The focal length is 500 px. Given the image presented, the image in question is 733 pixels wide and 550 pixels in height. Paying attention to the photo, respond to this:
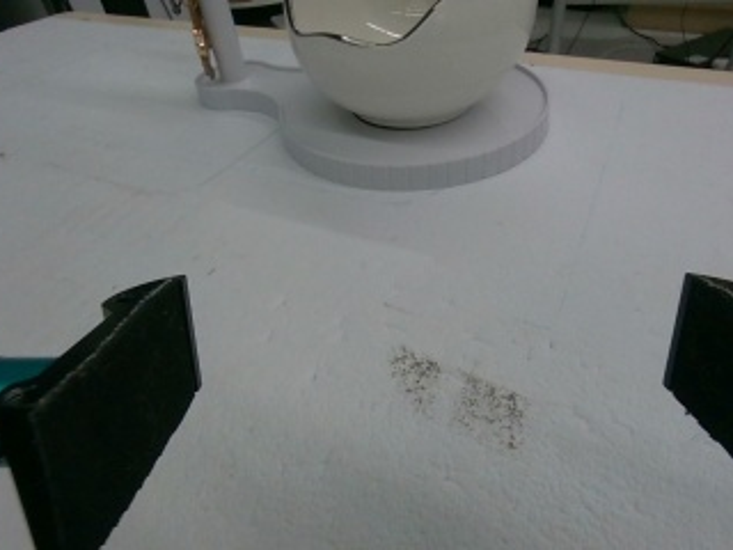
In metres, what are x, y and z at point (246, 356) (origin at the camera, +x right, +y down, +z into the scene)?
(-0.046, 0.031, 0.192)

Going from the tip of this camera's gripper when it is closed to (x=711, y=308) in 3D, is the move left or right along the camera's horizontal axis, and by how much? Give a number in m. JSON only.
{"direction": "right", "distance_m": 0.046}

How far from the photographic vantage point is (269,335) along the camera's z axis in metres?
0.198

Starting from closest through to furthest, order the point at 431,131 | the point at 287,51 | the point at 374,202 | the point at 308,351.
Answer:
1. the point at 308,351
2. the point at 374,202
3. the point at 431,131
4. the point at 287,51

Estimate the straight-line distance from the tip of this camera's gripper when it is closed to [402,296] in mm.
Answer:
95

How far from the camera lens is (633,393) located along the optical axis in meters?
0.164

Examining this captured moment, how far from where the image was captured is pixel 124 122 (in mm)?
361

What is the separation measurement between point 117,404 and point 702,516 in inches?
5.93

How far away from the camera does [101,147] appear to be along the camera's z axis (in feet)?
1.096

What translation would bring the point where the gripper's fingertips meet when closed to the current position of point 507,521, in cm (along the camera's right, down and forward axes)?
(2.8, 6.3, 2.7)

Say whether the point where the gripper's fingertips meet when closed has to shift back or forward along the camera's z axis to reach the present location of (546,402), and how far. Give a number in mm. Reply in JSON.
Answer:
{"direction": "forward", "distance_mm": 53}

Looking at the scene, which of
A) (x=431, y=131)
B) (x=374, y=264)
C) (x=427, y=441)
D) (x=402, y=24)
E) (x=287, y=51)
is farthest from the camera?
(x=287, y=51)

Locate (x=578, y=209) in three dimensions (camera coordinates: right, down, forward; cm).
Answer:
(10.2, -3.2, 23.8)

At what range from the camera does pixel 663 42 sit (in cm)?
198.8

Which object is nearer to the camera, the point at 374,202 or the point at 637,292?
the point at 637,292

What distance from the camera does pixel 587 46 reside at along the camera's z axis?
2.039 m

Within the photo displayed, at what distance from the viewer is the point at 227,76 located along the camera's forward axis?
0.362 m

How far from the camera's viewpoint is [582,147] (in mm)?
279

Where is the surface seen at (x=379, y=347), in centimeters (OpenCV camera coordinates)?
(0.5, 2.7, 18.9)

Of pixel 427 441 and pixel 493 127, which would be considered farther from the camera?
pixel 493 127

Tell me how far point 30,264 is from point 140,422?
8.58 inches

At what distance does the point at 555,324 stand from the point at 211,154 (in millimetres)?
230

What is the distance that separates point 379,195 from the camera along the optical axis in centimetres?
26.2

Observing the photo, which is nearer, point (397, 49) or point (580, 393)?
point (580, 393)

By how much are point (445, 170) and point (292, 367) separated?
0.133 meters

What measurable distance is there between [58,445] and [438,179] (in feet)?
0.739

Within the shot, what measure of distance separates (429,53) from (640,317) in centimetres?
14.6
